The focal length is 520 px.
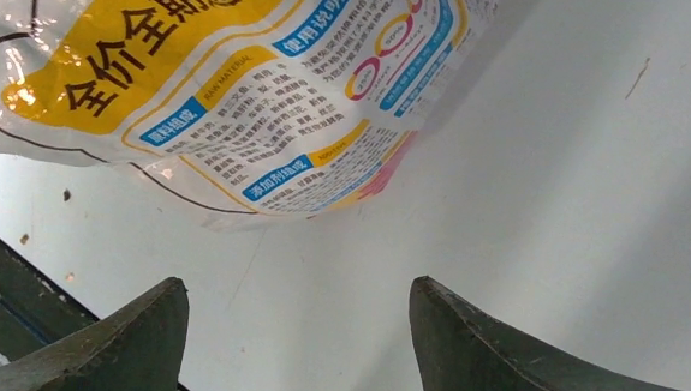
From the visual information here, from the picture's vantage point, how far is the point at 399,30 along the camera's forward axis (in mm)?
193

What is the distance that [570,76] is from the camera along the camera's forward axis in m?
0.34

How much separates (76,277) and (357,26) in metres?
0.45

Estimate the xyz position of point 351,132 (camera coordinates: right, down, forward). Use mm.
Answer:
(2, -26, 222)

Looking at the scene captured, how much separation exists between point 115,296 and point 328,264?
0.760ft

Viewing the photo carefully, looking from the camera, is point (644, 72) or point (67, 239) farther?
point (67, 239)

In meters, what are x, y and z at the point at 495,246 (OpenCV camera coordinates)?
(0.101, 0.035, 0.361)

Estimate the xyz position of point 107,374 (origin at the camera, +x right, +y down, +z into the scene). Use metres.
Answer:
(-0.041, 0.031, 0.084)

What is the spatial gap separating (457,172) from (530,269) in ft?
0.27

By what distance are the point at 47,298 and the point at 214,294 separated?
21.5 centimetres

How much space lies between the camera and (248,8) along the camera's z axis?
15.2 cm

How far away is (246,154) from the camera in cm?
22.3

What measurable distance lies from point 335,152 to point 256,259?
0.22m

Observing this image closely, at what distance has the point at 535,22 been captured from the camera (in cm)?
34.5

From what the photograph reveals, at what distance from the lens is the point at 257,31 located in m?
0.16

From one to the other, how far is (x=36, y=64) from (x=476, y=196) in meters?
0.28

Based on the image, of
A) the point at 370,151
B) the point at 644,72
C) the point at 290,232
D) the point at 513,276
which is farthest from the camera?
the point at 290,232

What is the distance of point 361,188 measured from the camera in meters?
0.31

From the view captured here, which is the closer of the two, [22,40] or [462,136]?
[22,40]

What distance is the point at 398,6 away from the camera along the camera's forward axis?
18.1cm

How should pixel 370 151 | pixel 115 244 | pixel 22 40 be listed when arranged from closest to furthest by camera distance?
pixel 22 40 < pixel 370 151 < pixel 115 244

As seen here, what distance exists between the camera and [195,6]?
0.16 m

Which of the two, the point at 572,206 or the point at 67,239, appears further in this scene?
the point at 67,239
